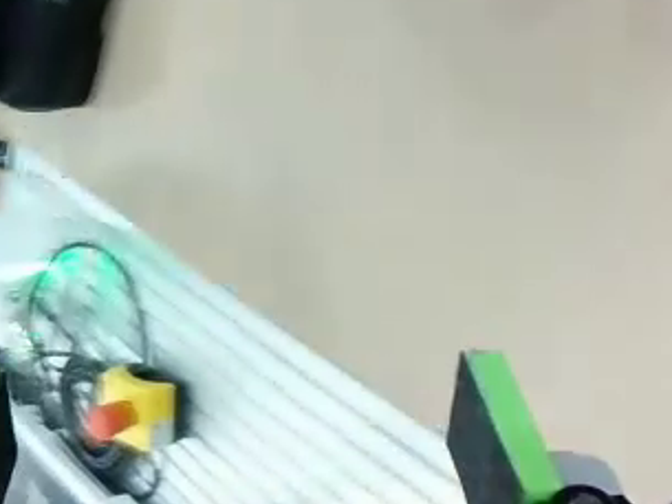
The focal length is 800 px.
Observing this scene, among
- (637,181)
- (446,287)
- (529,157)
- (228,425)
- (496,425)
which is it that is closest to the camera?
(496,425)

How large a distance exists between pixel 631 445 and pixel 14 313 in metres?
0.81

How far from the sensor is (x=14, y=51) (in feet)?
1.98

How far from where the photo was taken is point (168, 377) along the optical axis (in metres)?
0.87

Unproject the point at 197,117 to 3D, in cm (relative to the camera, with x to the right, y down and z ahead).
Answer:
(-10.3, -10.1, 58.4)

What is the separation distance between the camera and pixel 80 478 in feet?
3.07

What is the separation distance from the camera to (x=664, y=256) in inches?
14.49

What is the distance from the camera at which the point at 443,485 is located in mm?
637

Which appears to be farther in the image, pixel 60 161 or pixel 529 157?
pixel 60 161

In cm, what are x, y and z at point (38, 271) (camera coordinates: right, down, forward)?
(-37.6, 3.0, 96.3)

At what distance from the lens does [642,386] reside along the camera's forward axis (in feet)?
1.25

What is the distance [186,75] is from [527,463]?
52.3 centimetres

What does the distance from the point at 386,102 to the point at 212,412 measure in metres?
0.47

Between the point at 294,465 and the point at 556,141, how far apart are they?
1.541 ft

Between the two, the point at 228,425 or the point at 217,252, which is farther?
the point at 228,425

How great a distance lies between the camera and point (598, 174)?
1.268 feet

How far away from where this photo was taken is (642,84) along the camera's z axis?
0.36 metres

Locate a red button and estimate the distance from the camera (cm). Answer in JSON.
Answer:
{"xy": [126, 408], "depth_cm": 81.4}
